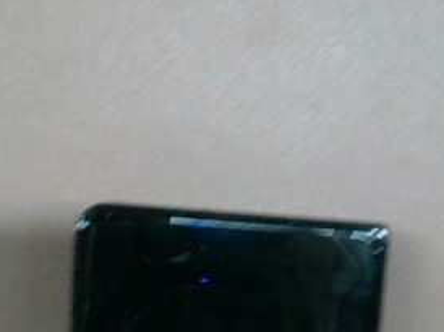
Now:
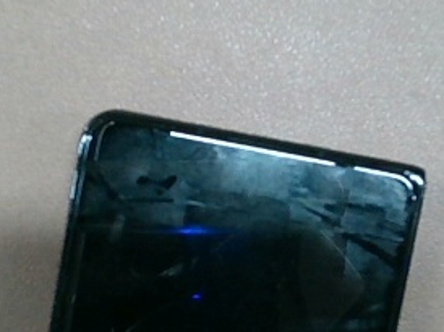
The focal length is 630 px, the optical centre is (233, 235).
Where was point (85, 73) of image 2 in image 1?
[97, 164]
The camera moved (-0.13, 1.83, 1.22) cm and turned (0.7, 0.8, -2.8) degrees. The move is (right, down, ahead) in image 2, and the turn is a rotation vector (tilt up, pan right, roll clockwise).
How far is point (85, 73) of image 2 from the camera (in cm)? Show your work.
In image 1: (97, 164)
Lens distortion: small
Without the rotation = (97, 164) rotated by (-0.7, -0.8, 2.8) degrees = (91, 165)
Disparity in y = 165 - 73 = 92 px
Pixels from centre = 165 - 235 = -70 px
Depth = (focal length * move down - pixels from centre * move ahead) / disparity = (630 * 1.83 - (-70) * 1.22) / 92 = (1152.9 - (-85.4)) / 92 = 1238.3 / 92 = 13.5 cm
